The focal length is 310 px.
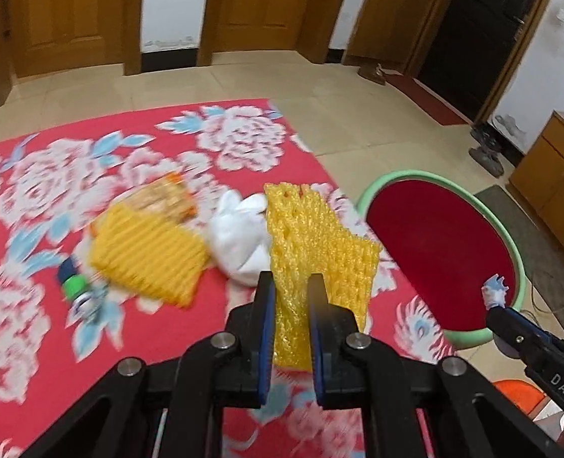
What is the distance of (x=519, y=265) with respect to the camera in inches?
12.40

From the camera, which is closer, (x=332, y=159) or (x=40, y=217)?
(x=40, y=217)

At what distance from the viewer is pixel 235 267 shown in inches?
8.27

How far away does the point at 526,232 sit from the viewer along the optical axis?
128.8 cm

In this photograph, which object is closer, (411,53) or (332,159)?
(332,159)

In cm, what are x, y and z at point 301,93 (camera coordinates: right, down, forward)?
(11.1, -78.4, 166.5)

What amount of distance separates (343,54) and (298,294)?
245.7 centimetres

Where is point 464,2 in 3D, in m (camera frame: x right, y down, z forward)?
(1.547, -1.888, 1.742)

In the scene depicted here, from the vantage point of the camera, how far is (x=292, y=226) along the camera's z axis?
13.0cm

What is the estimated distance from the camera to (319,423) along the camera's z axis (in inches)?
7.01

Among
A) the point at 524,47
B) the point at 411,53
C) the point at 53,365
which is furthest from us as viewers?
the point at 411,53

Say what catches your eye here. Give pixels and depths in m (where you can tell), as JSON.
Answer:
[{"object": "snack wrapper", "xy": [164, 196], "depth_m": 0.250}, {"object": "yellow foam net sleeve", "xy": [319, 252]}, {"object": "white crumpled tissue", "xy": [239, 241], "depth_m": 0.207}]

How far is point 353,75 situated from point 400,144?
874mm

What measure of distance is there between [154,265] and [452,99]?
281.2cm

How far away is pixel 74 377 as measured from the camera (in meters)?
0.16

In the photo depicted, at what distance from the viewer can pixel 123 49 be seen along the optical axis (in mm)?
1345

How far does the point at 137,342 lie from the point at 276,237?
13.8cm

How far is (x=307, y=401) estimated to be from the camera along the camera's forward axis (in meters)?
0.19
